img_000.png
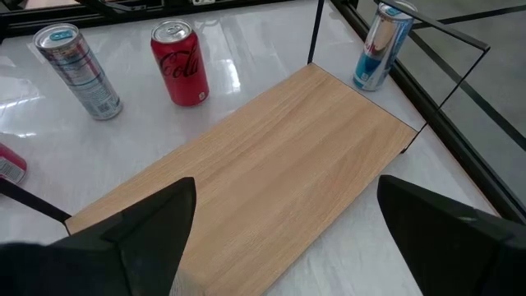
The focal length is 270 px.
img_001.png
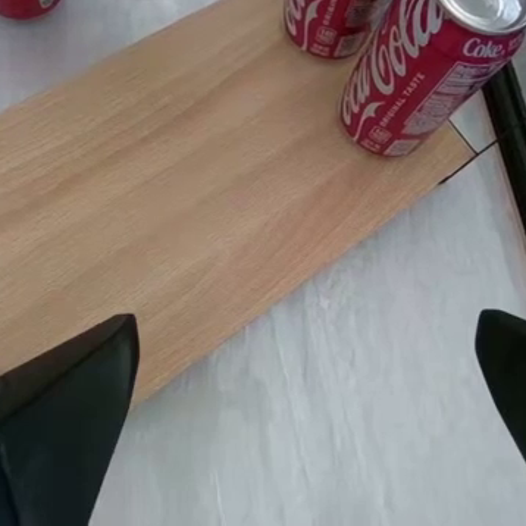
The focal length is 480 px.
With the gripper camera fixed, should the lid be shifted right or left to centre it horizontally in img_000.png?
right
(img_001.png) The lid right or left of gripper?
right
